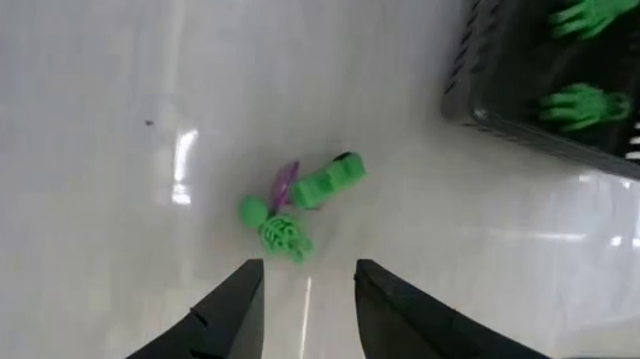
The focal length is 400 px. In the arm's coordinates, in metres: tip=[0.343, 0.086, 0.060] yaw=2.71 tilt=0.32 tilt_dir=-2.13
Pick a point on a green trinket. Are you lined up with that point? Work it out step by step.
Green trinket: at (302, 198)
Spot straight below the gripper: (300, 253)
Offset right in the image: about -0.001 m
Offset up in the image: about 0.023 m
Image right, in the arm's axes = (cos(yaw), sin(yaw)) = (cos(2.71), sin(2.71)) = (-0.908, 0.418)
Image up, in the arm's axes = (-sin(yaw), cos(yaw)) = (-0.418, -0.908)
Move = offset right * image right + offset up * image up = -0.001 * (-0.908, 0.418) + 0.023 * (-0.418, -0.908) = (-0.009, -0.021) m
New position = tip + move = (0.343, 0.086) + (-0.009, -0.021) = (0.334, 0.065) m
Length of the move = sqrt((-0.009)^2 + (-0.021)^2) = 0.023 m
Lined up (within 0.02 m)? 0.023 >= 0.02, so no
